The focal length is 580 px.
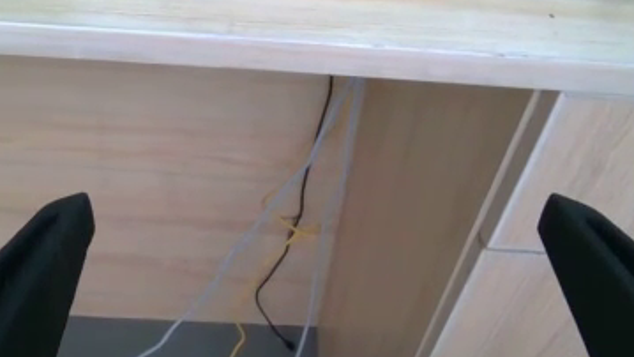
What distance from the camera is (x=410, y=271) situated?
0.589 m

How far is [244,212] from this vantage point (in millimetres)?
1050

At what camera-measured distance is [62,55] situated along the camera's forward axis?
327mm

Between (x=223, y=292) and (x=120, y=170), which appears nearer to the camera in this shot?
(x=120, y=170)

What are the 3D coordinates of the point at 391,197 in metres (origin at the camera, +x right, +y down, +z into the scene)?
(0.084, 0.024, 0.690)

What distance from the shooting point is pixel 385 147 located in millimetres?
720

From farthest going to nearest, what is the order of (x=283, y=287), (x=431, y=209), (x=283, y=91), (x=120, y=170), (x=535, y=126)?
(x=283, y=287) > (x=120, y=170) > (x=283, y=91) > (x=431, y=209) > (x=535, y=126)

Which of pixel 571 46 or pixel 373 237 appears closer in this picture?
pixel 571 46

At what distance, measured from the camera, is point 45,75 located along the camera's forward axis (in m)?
0.870

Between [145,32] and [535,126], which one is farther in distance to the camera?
[535,126]

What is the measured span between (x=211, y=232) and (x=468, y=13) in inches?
31.58

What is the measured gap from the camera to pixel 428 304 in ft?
1.743

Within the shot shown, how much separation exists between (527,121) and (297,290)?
0.862m

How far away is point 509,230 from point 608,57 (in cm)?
13.7

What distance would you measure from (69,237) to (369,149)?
703 millimetres

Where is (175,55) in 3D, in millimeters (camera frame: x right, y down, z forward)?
(-81, -68, 332)

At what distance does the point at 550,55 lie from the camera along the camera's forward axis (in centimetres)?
34.0

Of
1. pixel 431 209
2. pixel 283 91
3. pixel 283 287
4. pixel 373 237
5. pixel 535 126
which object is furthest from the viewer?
pixel 283 287

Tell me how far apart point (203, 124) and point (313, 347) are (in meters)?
0.563

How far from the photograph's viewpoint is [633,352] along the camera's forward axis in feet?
0.339

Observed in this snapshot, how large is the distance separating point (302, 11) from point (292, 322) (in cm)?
99.3

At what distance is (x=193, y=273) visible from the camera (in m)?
1.159

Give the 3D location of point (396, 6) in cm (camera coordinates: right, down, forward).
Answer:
(4.6, -10.2, 36.6)
